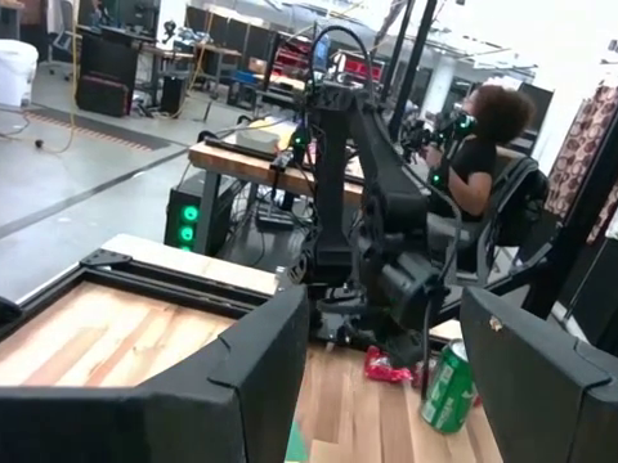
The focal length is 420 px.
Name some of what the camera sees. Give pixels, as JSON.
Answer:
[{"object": "person", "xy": [478, 142]}]

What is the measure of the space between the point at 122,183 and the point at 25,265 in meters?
1.419

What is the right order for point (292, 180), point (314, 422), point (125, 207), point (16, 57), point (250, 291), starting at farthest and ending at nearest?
point (16, 57)
point (125, 207)
point (292, 180)
point (250, 291)
point (314, 422)

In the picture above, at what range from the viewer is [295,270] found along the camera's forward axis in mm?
701

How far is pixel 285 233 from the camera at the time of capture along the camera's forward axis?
2.855 m

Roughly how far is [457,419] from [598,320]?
8.213ft

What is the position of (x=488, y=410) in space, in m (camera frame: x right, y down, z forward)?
(0.039, 0.039, 0.085)

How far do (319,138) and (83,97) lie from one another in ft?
17.602

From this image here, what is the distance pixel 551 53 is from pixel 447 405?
4.970m

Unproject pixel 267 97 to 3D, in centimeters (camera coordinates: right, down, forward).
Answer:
(-29.5, -97.2, 306.3)

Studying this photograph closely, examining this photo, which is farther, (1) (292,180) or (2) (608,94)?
(2) (608,94)

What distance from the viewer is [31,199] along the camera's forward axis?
2.930 m

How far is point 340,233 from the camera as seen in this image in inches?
25.95

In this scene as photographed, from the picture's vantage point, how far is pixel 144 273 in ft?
2.502

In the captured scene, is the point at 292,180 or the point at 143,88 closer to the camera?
the point at 292,180

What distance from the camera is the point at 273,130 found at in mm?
2150

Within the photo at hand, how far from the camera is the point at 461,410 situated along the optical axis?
551mm

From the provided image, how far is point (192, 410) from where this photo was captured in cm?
4.5
